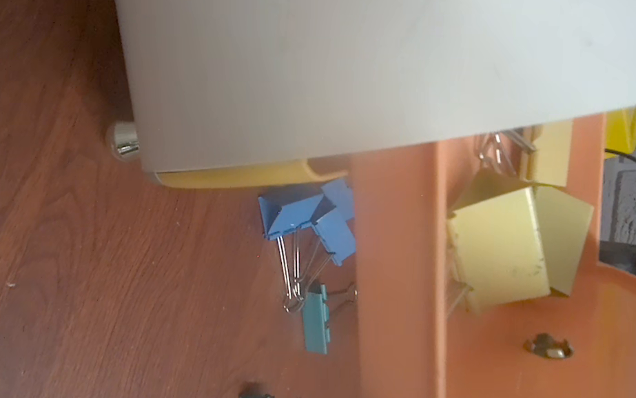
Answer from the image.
In this picture, how far from the camera is the spot at (138, 170)? 27.6cm.
Could you figure out which of the spot at (137, 244) and the spot at (171, 107) is farther away? The spot at (137, 244).
Checking: how far is the spot at (33, 238) from my camera right now? 22.8cm.
I want to know how far the spot at (65, 215) is from the spot at (137, 244). 4.9cm.
How far is the spot at (60, 139) located from the spot at (171, 107)? 11.6cm.
How far is the spot at (65, 215) from where the picture was taken? 24.1cm.
How far is the spot at (138, 170) located from the spot at (18, 250)? 8.2cm.
What's the camera depth reading for the spot at (60, 139)? 23.7cm.
